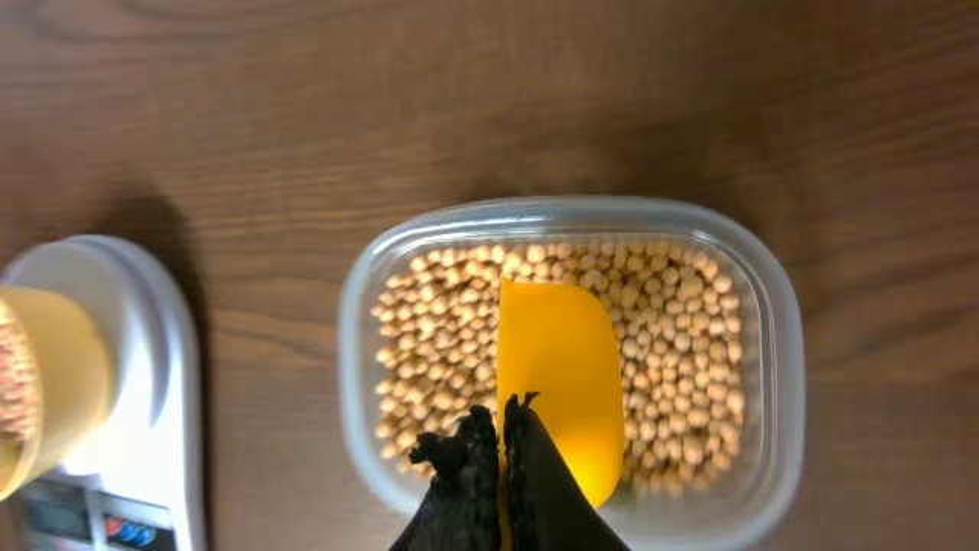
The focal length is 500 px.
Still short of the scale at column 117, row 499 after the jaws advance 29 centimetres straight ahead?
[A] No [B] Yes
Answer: [A]
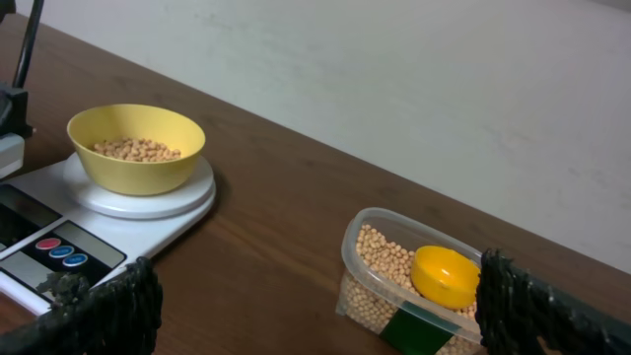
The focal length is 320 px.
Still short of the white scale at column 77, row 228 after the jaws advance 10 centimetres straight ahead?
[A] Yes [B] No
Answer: [A]
